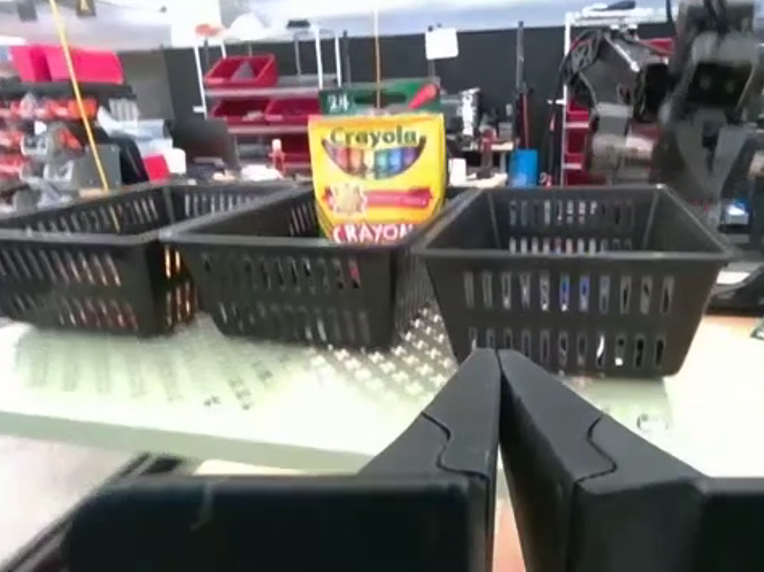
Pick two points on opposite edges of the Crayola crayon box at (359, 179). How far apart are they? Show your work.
Actual size ≈ 7.4 cm
Endpoints: (313, 181), (443, 176)
Apparent size = sqrt((443 - 313)^2 + (181 - 176)^2) = 130 px
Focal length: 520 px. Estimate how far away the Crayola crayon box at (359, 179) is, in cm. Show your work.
Depth = focal length * actual size / apparent size = 520 * 7.4 / 130 = 29.6 cm
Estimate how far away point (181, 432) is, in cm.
17.8
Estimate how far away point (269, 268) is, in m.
0.215
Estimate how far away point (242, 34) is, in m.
4.252
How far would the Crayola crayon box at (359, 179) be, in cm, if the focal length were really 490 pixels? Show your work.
Depth = focal length * actual size / apparent size = 490 * 7.4 / 130 = 27.9 cm
